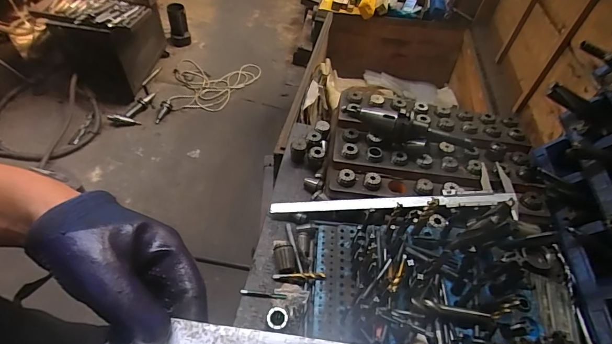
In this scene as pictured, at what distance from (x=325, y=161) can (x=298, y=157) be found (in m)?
0.05

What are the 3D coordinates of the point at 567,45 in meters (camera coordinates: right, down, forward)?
(0.599, -0.289, 0.820)

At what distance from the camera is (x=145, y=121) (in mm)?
1815

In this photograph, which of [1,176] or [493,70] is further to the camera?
[493,70]

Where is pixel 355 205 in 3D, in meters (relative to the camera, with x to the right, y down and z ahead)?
(0.082, 0.055, 0.591)

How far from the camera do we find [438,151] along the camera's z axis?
2.162ft

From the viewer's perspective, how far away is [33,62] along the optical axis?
6.066ft

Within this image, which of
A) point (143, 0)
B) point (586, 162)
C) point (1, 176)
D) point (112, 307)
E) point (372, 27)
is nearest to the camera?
point (112, 307)

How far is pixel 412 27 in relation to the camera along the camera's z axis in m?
1.41

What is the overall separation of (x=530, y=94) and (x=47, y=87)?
2164 millimetres

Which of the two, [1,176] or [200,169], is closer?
[1,176]

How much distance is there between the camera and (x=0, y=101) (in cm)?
169.7

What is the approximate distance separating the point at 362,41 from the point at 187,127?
952mm

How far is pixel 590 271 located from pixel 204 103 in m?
1.77

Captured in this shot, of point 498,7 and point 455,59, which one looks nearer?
point 498,7

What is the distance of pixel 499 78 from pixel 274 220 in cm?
91.9

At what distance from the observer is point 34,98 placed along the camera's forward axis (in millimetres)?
1752

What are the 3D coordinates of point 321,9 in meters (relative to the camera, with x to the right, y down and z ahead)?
(0.068, -0.694, 1.525)

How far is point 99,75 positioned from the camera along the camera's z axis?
6.108ft

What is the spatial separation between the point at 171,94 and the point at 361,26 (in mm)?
1103

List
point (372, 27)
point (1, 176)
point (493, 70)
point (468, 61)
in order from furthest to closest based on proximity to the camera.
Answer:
point (372, 27) > point (468, 61) > point (493, 70) > point (1, 176)

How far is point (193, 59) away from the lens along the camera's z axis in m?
2.23

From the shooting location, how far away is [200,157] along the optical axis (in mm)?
1702
